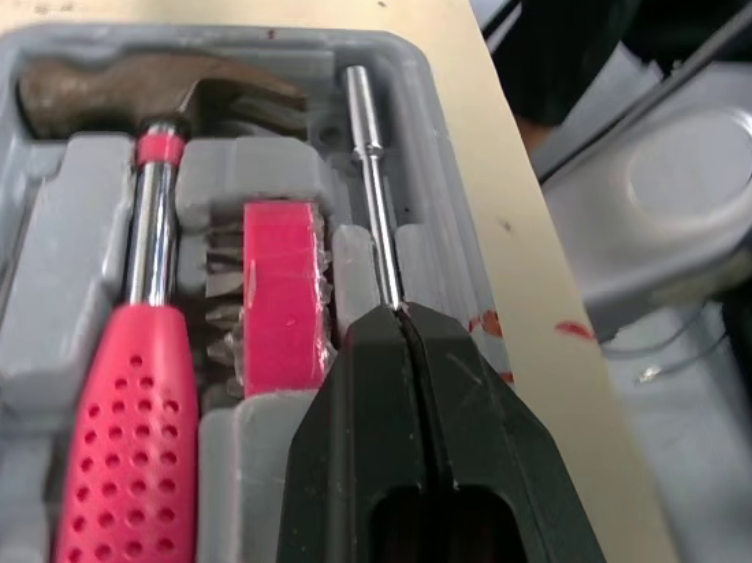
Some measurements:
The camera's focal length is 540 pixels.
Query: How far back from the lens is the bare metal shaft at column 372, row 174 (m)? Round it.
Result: Around 0.13 m
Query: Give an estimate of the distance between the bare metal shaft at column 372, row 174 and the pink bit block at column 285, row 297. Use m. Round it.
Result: Around 0.04 m
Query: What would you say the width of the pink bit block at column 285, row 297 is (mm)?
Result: Around 16 mm
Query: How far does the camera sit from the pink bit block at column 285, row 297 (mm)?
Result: Around 107 mm
